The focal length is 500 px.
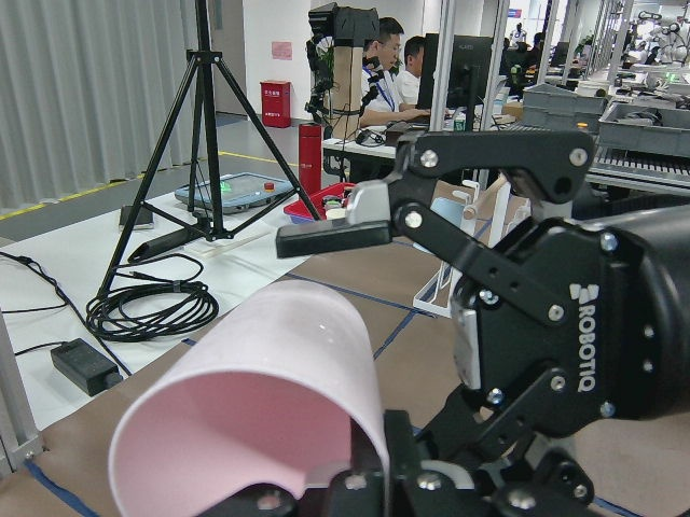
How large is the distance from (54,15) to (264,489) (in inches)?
159.07

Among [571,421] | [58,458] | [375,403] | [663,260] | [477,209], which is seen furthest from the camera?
[477,209]

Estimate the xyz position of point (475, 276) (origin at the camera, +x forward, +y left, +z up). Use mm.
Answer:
(166, -43, -5)

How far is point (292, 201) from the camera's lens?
146.1 centimetres

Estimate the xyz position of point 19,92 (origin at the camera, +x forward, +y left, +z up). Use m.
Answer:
(3.170, 2.088, 1.076)

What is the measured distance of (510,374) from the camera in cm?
17.9

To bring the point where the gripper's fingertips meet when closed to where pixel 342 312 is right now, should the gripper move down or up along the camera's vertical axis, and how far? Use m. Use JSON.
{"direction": "up", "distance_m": 0.038}

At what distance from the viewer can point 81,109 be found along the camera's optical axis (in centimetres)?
356.1

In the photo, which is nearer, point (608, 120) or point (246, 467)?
point (246, 467)

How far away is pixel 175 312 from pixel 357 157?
1420 mm

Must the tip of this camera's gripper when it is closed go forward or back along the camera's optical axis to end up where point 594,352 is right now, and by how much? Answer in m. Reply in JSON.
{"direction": "forward", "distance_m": 0.019}

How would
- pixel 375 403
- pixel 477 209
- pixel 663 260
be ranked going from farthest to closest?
pixel 477 209 → pixel 663 260 → pixel 375 403

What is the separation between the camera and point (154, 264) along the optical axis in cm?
105.5

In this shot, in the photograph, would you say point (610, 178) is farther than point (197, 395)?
Yes

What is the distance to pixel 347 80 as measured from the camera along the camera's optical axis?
211.9 cm

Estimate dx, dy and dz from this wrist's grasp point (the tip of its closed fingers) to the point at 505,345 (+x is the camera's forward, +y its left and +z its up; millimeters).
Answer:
(16, -43, 28)

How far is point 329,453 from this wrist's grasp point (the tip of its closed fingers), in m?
0.034

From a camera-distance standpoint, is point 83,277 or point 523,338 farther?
point 83,277

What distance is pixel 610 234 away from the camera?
17.4cm

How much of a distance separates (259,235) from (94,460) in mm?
775

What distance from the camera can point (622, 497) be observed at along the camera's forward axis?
1.550 feet

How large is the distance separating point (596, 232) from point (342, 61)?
82.24 inches

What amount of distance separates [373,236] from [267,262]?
3.088ft

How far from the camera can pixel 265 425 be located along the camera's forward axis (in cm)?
19.1

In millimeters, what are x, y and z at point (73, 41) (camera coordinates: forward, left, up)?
(3411, 1875, 1504)

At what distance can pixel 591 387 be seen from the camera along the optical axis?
7.16 inches

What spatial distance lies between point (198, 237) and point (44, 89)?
2.908 m
